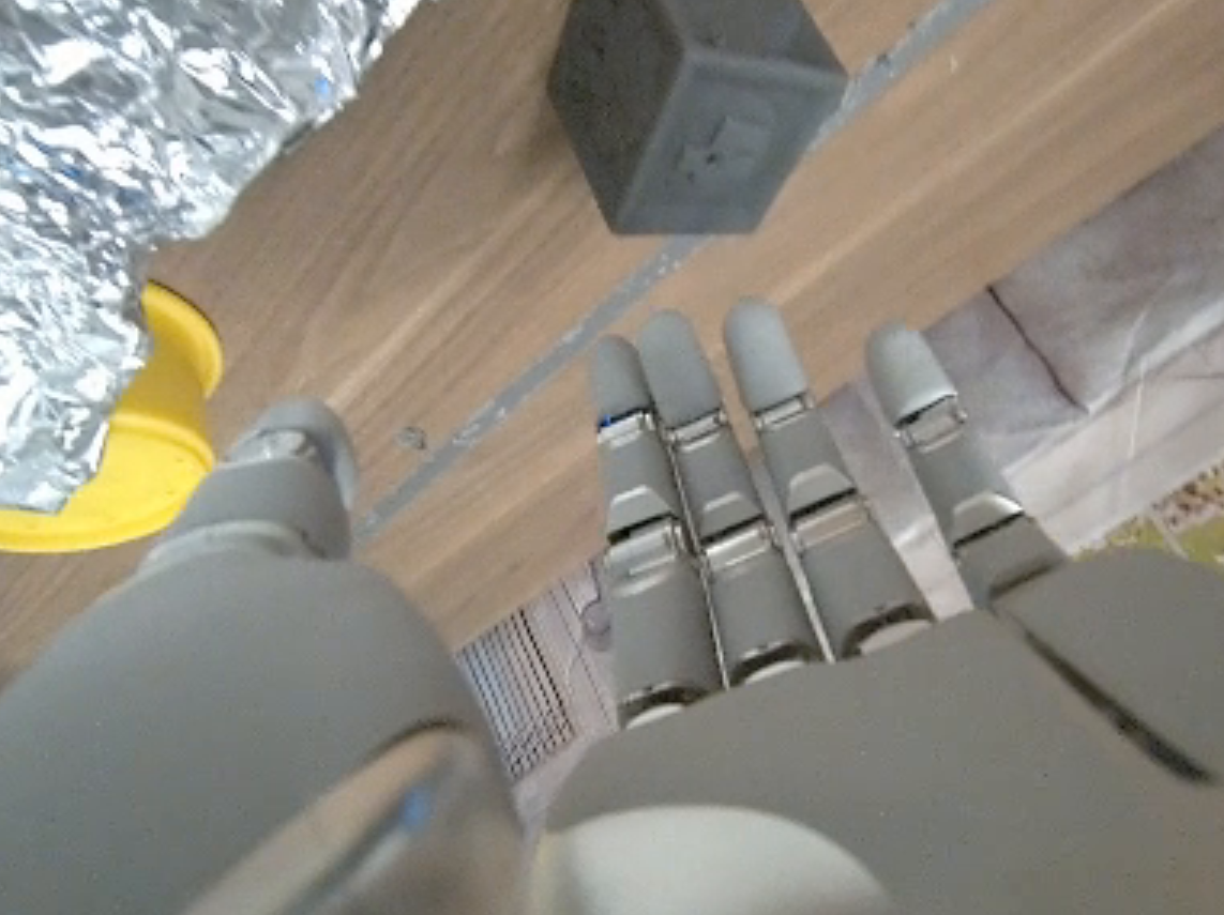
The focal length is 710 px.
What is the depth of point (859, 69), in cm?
27.0
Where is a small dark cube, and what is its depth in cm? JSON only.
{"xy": [695, 72], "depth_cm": 17.3}
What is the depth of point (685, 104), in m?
0.181
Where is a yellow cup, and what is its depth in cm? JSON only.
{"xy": [126, 505], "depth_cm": 22.4}
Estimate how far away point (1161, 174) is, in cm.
45.8
